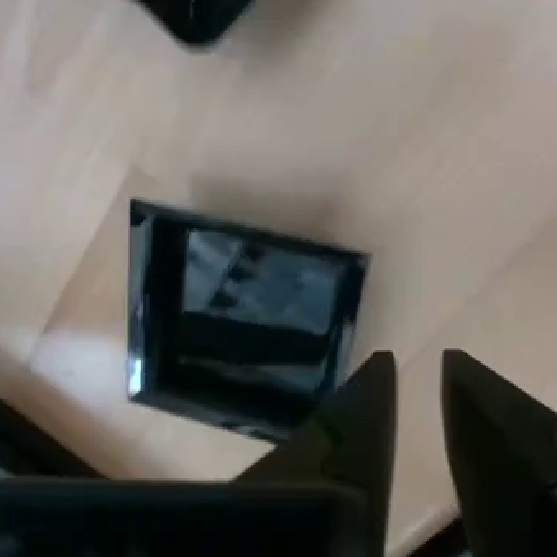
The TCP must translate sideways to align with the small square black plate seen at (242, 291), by 0.041 metres left.
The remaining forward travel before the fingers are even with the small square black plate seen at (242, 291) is 0.042 metres.
